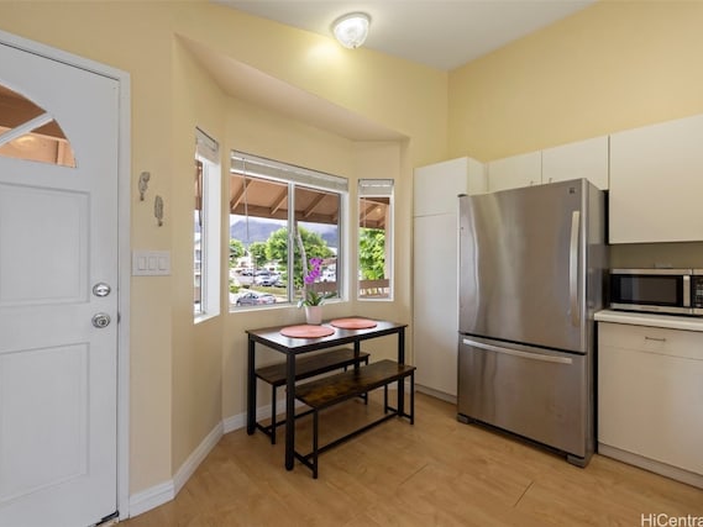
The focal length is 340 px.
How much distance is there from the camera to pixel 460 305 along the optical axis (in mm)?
2621

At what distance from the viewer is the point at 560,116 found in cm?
285

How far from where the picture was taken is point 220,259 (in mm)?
2386

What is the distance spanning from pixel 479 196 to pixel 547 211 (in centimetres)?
48

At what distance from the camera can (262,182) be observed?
2.76 m

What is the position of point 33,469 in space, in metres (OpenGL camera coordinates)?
(-1.35, -0.88, -1.41)

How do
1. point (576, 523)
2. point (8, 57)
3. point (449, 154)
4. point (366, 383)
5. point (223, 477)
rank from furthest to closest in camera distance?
point (449, 154) → point (366, 383) → point (223, 477) → point (576, 523) → point (8, 57)

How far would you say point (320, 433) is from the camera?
2.42 metres

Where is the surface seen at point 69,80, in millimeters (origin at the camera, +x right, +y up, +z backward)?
(-1234, 800, -1456)

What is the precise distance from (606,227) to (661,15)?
153 cm

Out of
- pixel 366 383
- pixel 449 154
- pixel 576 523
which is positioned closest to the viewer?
pixel 576 523

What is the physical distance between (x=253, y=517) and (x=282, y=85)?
8.44 feet

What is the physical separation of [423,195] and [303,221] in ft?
3.68

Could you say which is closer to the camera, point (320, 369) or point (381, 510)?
point (381, 510)

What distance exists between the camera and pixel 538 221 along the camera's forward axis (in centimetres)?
220

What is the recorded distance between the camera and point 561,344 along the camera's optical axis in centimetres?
212

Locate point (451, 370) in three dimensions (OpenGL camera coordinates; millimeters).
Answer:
(864, -931, -2930)

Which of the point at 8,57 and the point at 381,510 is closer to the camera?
the point at 8,57

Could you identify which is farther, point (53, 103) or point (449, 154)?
point (449, 154)

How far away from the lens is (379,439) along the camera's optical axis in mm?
2376

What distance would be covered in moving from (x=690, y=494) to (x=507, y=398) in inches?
37.4

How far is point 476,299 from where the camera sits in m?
2.51

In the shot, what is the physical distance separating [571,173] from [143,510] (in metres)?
3.33
